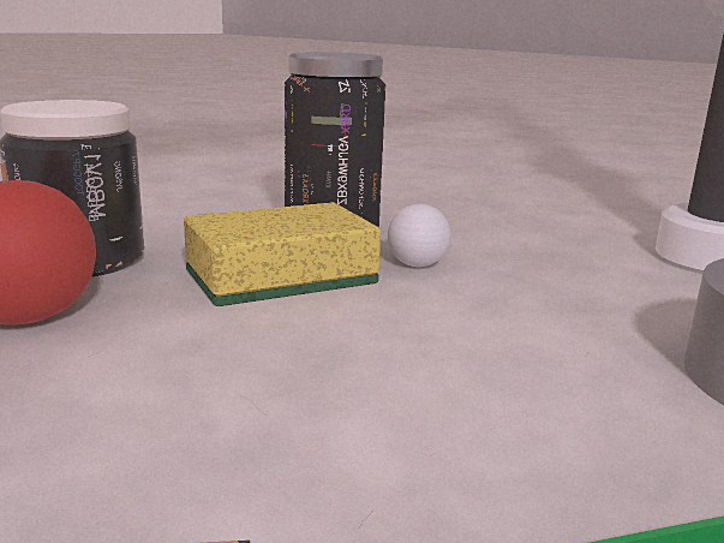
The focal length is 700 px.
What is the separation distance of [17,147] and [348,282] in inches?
8.32

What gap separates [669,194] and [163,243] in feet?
1.662

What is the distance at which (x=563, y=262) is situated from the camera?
50.4 centimetres

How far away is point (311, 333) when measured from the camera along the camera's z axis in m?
0.376

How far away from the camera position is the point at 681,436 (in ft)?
0.967

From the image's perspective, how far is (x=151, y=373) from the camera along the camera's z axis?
328 millimetres

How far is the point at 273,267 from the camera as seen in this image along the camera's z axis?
1.352 ft

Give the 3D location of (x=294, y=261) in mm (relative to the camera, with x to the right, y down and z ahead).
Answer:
(-40, -6, 417)

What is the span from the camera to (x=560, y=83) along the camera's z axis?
1.997 m

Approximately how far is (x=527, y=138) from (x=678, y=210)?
0.541m

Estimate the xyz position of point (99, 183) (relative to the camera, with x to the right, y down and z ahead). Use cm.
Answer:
(-15.9, -5.3, 42.2)

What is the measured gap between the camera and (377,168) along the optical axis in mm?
524

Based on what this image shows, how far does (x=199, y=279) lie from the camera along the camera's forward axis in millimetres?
430

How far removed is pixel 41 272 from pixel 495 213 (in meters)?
0.399

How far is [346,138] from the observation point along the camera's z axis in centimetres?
49.7

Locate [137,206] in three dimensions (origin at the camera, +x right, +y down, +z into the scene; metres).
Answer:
(-0.146, -0.043, 0.456)
